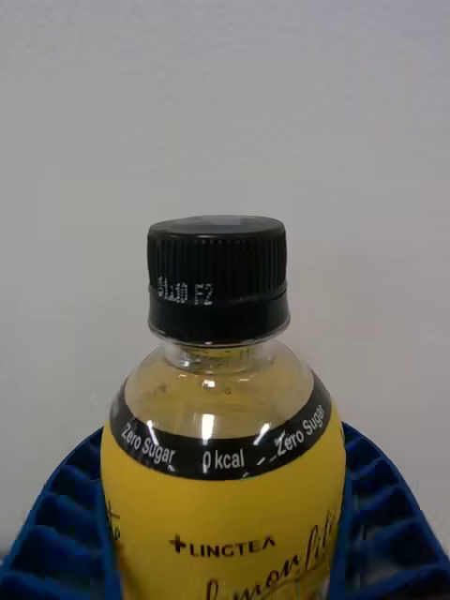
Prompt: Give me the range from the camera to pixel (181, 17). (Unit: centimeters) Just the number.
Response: 19.0

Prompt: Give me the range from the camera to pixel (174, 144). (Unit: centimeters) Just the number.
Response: 20.5

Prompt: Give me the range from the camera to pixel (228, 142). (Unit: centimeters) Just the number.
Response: 20.3

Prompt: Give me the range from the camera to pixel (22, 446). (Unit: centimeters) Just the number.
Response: 25.5

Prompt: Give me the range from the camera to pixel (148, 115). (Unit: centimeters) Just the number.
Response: 20.2

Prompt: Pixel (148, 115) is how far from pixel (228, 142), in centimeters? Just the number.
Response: 4.6

